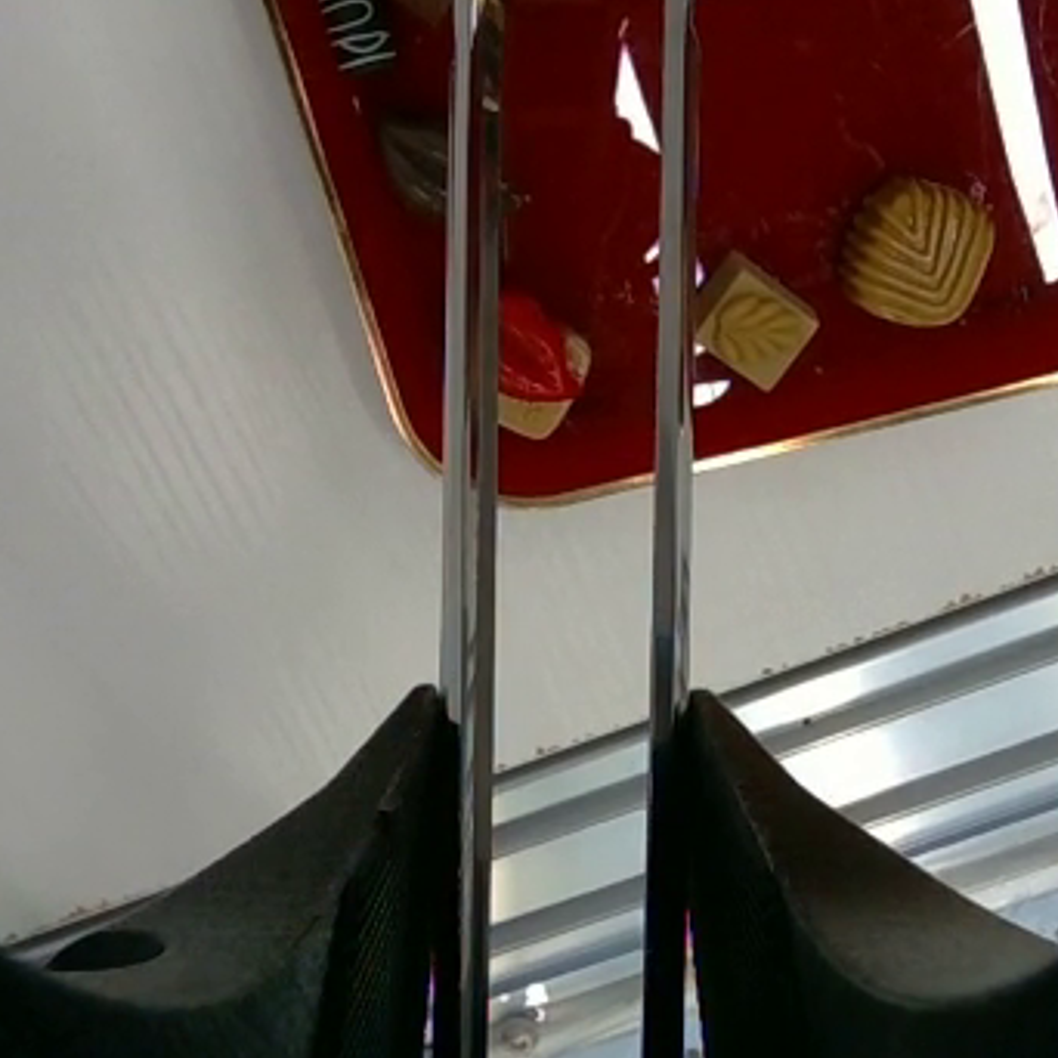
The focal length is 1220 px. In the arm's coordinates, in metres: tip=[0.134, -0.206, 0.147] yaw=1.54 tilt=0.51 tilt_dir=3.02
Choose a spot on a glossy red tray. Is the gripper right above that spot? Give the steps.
Glossy red tray: pixel (864, 51)
Spot straight below the gripper: (538, 461)
Gap right in the picture: about 0.067 m
Gap up in the picture: about 0.083 m
Picture right, in the arm's axes = (cos(yaw), sin(yaw)) = (cos(1.54), sin(1.54)) = (0.031, 1.000)
Picture up, in the arm's axes = (-sin(yaw), cos(yaw)) = (-1.000, 0.031)
Move = gap right * picture right + gap up * picture up = 0.067 * (0.031, 1.000) + 0.083 * (-1.000, 0.031) = (-0.081, 0.070) m
New position = tip + move = (0.134, -0.206) + (-0.081, 0.070) = (0.053, -0.136) m
Distance to move = sqrt((-0.081)^2 + 0.070^2) = 0.107 m
Lined up (within 0.02 m)? 0.107 >= 0.02, so no
